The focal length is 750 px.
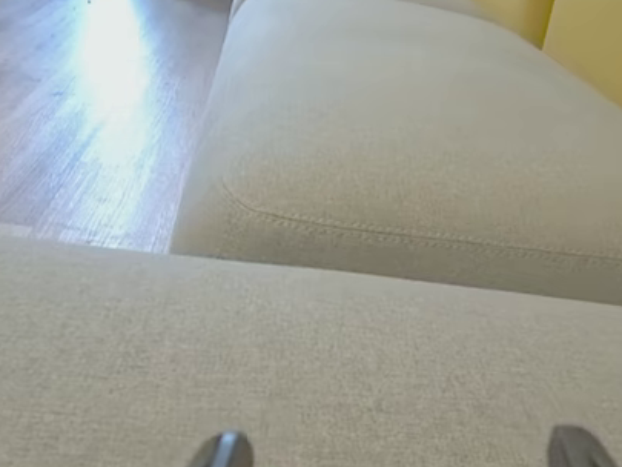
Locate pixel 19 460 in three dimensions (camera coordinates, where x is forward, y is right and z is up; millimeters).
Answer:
(238, -92, -71)

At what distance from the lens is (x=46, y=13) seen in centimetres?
268.7

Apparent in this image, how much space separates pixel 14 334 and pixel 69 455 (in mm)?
84

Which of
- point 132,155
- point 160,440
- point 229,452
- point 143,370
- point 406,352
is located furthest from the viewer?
point 132,155

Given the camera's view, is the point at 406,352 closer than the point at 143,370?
No

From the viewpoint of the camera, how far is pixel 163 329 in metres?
0.324

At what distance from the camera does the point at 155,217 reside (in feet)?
4.539

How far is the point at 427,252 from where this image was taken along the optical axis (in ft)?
1.874

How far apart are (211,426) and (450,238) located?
35.4cm

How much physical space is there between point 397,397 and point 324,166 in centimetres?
35.4

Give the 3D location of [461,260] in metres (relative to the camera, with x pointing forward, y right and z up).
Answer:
(0.573, 0.115, -0.020)

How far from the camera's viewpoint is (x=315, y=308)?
360 millimetres

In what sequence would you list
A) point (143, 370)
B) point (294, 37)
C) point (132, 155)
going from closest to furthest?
point (143, 370) < point (294, 37) < point (132, 155)

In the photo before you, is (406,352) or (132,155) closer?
(406,352)

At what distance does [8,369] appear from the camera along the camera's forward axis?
0.284 metres

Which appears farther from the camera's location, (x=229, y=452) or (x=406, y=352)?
(x=406, y=352)

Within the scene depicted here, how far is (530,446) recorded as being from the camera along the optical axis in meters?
0.263

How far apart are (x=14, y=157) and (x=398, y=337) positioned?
133.7 centimetres

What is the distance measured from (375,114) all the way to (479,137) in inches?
3.93

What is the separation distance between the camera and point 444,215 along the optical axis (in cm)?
58.9

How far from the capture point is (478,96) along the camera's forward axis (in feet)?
2.854

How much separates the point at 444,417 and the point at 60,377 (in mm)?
143

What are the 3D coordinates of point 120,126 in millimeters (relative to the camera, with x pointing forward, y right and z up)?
(1794, -415, 226)
